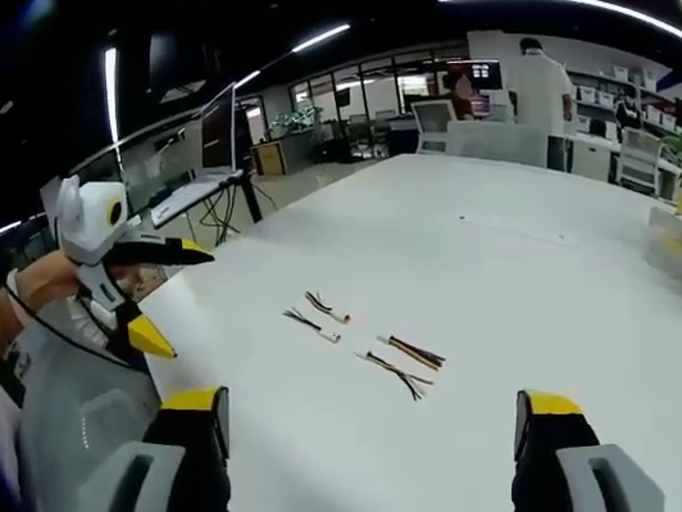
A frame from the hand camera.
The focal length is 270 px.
Operator: What's the distance from my viewpoint to pixel [451, 77] in feet? Answer in a sentence.
Robot: Pixel [451, 77] sits about 8.3 feet away.
Operator: So how far away from us is pixel [396, 375] in this picture in feet? Tell me briefly.
Robot: About 0.8 feet.
Operator: How far is pixel [246, 445] from me, looking through this camera in feet? Tell me briefly.
Robot: Estimated at 0.7 feet.
Operator: please estimate depth for pixel [401, 311]
Give it in feet. Tell me briefly.
Robot: 1.1 feet or so.
Operator: So how far is pixel [372, 155] from pixel [451, 77] in feet? Tell me briefly.
Robot: Straight line: 7.4 feet.
